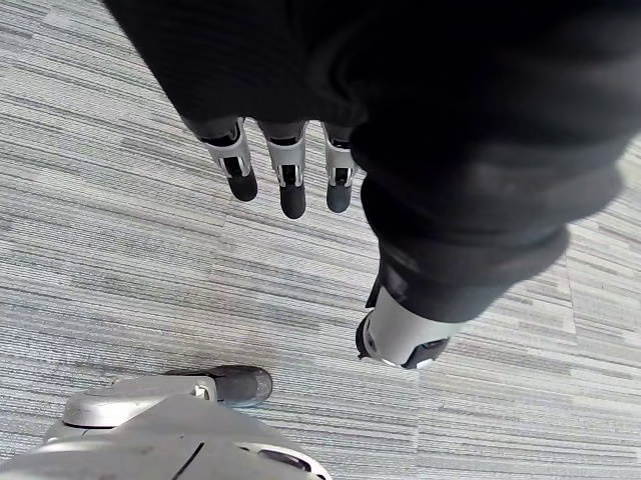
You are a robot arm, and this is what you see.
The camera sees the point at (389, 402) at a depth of 55.0cm.
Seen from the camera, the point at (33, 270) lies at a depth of 43.2cm.
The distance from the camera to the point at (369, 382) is 54.7cm.
